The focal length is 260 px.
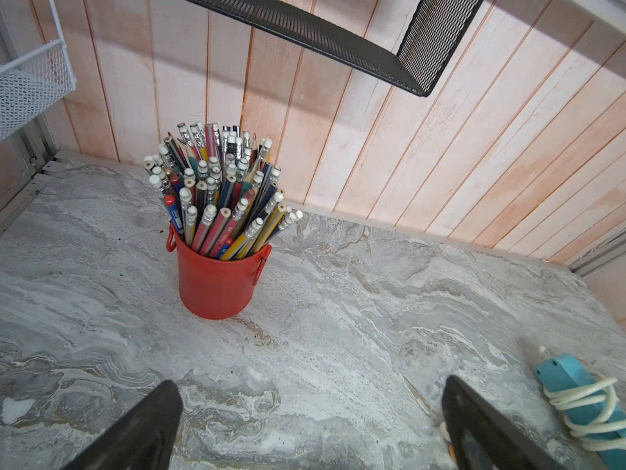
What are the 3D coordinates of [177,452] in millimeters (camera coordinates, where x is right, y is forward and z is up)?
(-120, 229, -181)

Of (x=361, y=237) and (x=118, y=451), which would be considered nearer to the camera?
(x=118, y=451)

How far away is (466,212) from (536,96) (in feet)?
0.710

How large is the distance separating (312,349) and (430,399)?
6.48 inches

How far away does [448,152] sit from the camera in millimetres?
462

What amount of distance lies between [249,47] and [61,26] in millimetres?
216

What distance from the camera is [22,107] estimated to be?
0.231 meters

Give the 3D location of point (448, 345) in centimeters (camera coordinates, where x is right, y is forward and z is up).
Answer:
(20.4, 39.4, -15.7)

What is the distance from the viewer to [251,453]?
24.5 cm

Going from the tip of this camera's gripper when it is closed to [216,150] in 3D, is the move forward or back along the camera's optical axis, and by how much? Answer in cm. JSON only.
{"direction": "forward", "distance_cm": 13.8}

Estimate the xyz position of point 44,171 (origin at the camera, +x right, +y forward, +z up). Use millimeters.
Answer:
(-367, 360, 81)

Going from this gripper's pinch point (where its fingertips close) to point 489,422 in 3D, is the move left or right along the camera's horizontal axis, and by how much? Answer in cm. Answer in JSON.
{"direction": "right", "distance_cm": 4.7}

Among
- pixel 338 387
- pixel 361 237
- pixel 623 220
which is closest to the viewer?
pixel 338 387

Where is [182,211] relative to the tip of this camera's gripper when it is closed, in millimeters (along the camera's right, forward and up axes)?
(-103, 114, 69)

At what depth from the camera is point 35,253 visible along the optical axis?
29.5cm

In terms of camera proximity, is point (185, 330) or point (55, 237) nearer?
point (185, 330)

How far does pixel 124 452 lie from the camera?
66 millimetres

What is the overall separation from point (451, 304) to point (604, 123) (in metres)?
0.377

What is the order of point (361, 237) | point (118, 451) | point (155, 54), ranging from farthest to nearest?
point (361, 237), point (155, 54), point (118, 451)

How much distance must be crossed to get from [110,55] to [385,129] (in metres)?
0.383

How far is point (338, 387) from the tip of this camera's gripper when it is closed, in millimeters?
244

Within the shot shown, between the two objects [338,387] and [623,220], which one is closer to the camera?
[338,387]

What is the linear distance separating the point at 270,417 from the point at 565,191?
2.185ft

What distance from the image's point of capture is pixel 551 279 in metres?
0.594

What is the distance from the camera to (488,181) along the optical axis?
508 millimetres

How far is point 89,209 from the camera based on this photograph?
34.8cm

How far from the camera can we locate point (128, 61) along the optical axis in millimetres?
339
